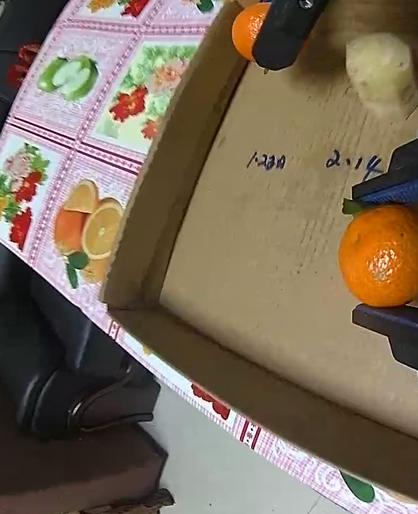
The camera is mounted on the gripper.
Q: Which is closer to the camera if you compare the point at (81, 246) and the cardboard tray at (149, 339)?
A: The cardboard tray at (149, 339)
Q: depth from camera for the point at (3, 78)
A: 97.1 centimeters
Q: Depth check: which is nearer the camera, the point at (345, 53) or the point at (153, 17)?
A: The point at (345, 53)
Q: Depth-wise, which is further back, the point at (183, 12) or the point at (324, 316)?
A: The point at (183, 12)
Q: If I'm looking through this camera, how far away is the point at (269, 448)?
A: 16.0 centimeters
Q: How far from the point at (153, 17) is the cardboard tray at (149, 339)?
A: 28.4 centimeters
